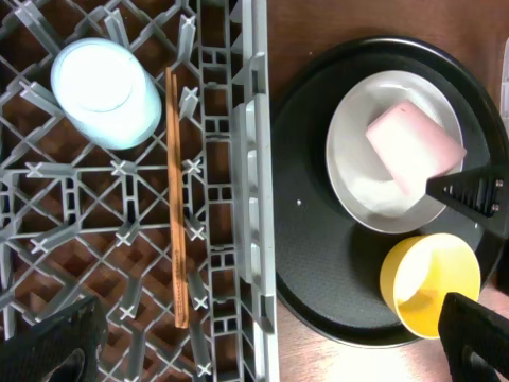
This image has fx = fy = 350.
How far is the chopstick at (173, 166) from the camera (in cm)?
32.7
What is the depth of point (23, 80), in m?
0.284
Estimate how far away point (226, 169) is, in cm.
35.7
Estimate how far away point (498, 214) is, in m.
0.288
